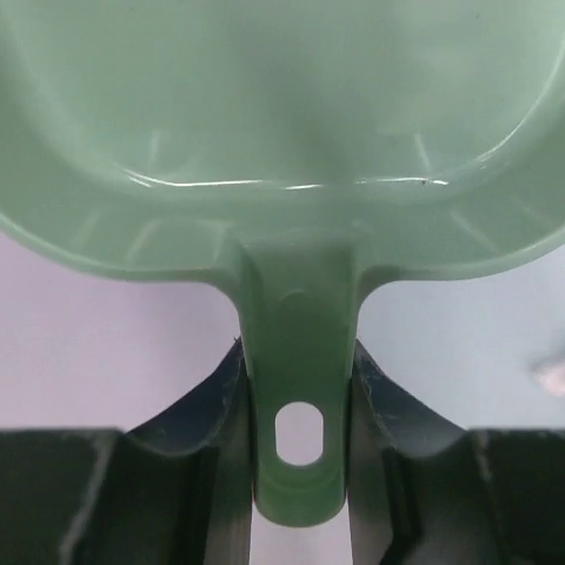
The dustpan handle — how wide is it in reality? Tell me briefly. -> Maybe 2.2 cm.
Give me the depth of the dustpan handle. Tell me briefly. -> Maybe 10.0 cm.
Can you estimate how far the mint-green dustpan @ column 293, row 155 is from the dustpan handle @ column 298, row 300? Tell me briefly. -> 3.7 cm
